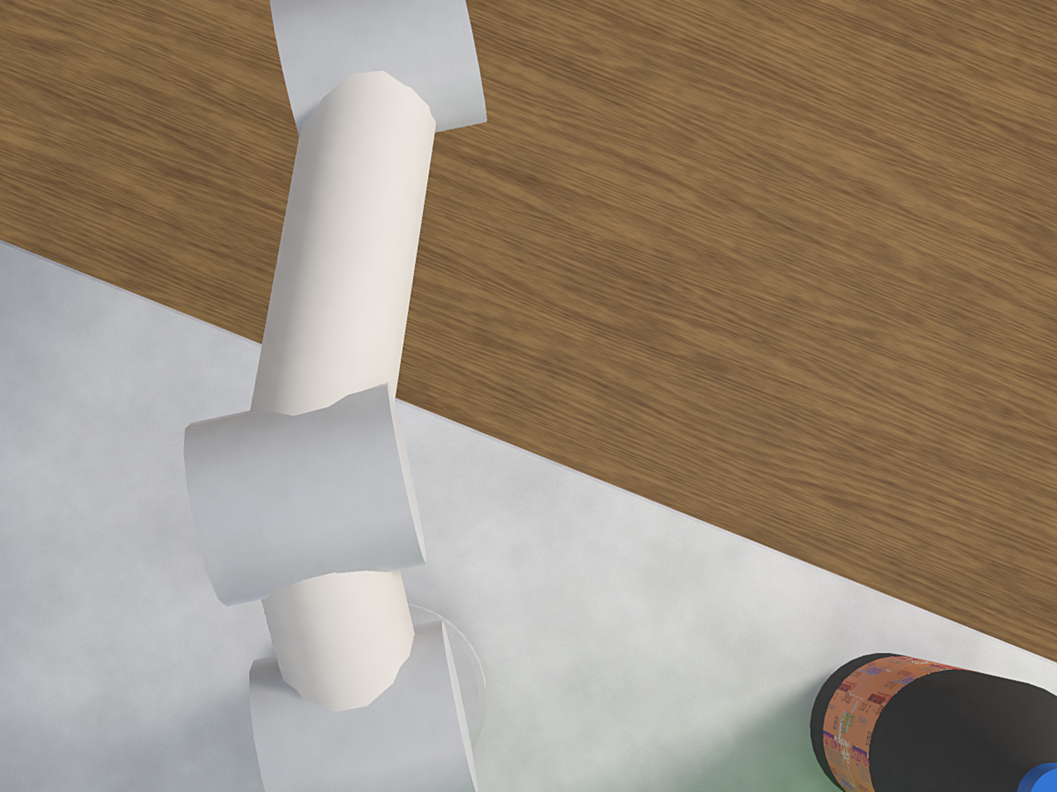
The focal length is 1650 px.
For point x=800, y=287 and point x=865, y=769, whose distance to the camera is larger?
point x=800, y=287
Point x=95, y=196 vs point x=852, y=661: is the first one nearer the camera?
nope
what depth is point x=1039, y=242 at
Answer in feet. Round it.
6
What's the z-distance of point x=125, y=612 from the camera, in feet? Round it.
3
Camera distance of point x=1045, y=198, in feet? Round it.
6
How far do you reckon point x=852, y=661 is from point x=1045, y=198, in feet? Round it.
4
